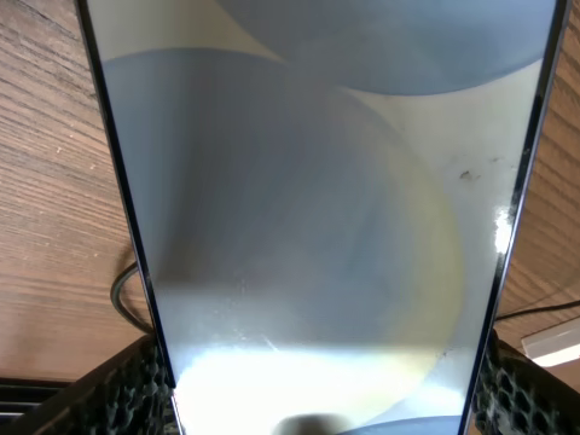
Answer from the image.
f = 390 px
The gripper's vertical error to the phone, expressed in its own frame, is 6 centimeters up.
